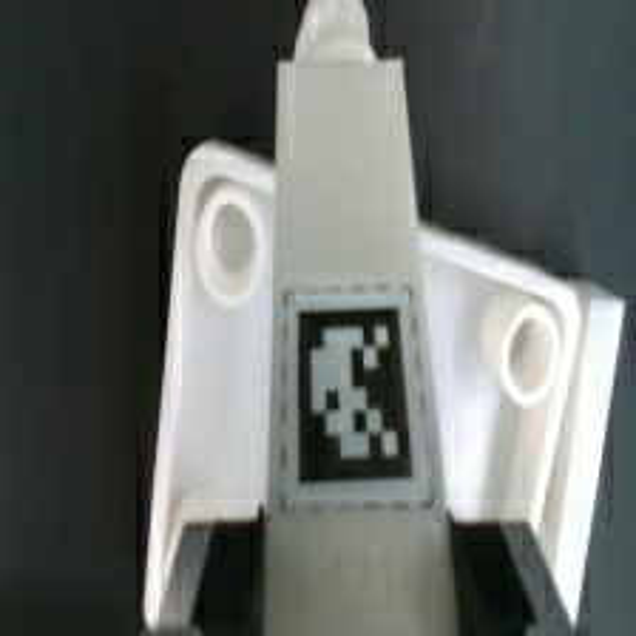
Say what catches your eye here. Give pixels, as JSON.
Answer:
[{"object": "held leg", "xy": [353, 228]}]

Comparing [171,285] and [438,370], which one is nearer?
[171,285]

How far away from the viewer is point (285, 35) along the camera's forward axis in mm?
232

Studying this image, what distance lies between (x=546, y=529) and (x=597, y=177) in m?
0.122

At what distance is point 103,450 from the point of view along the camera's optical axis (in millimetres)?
253

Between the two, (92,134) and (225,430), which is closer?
(92,134)

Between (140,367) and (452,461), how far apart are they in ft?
0.616

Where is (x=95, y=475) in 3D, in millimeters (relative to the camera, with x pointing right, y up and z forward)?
(-129, -52, 255)

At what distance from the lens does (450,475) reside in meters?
0.281

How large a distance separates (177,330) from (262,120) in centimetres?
7.6

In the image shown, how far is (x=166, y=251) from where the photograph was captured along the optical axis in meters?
0.241

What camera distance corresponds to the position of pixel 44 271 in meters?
0.234

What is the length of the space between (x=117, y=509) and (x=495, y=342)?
0.732 ft

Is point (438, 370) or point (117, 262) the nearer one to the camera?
point (117, 262)

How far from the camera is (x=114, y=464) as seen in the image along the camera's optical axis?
0.255m

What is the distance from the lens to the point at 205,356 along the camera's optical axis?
250 millimetres

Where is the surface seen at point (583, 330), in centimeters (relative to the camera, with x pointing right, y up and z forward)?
(14.6, -0.6, 25.1)

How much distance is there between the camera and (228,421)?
0.258 meters
